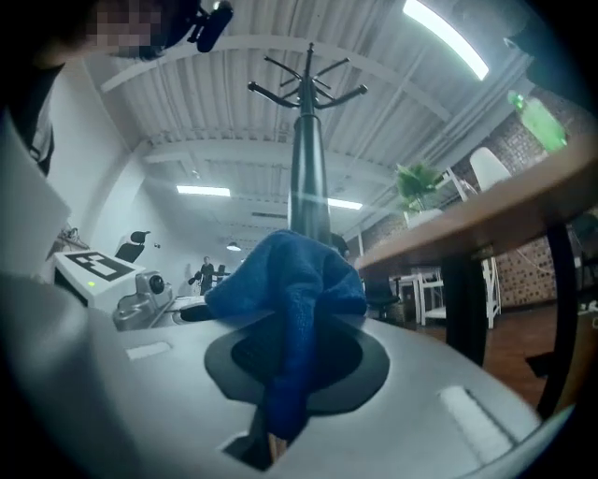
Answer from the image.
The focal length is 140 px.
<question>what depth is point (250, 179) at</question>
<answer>304.1 cm.</answer>
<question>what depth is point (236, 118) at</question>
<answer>169.8 cm.</answer>
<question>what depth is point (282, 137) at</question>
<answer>210.9 cm.</answer>
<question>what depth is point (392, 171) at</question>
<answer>257.1 cm.</answer>
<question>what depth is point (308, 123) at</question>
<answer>21.2 cm.</answer>
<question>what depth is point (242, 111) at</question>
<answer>160.8 cm.</answer>
